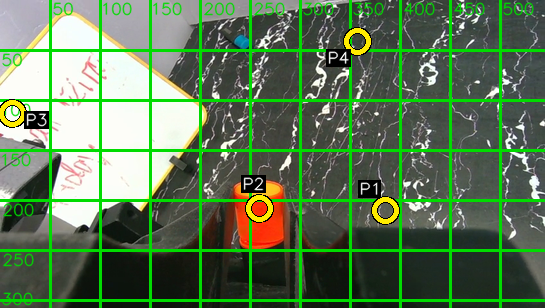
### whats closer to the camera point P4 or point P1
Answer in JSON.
{"result": "point P1"}

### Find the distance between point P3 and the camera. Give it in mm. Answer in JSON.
{"result_mm": 416}

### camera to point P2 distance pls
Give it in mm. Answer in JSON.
{"result_mm": 142}

